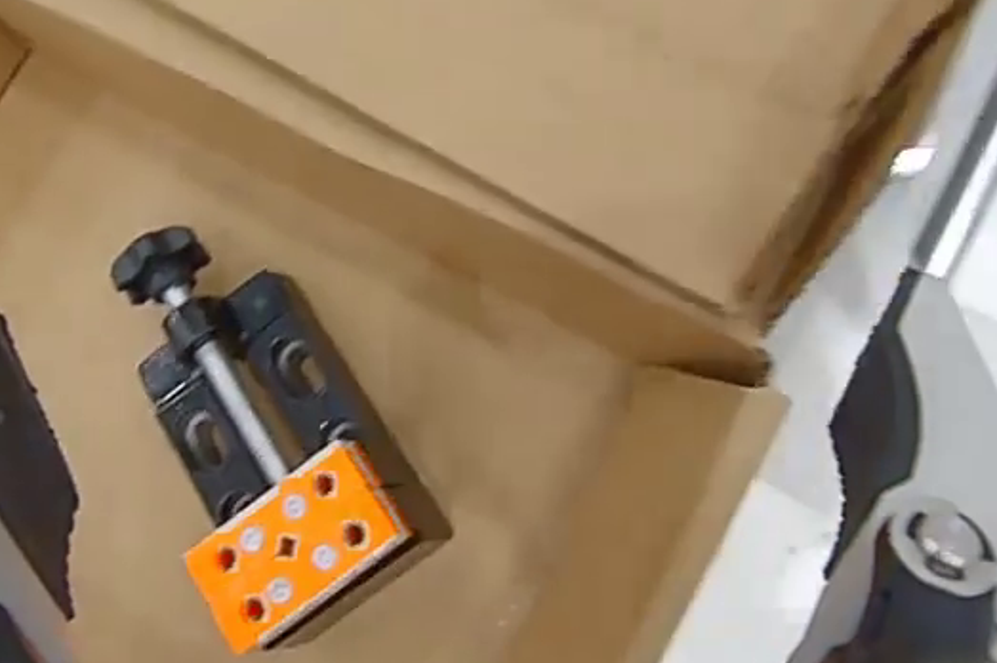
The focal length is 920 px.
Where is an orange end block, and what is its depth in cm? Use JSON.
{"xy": [326, 522], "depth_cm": 24.5}
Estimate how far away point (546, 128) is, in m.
0.243
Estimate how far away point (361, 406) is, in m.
0.286
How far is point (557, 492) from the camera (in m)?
0.276
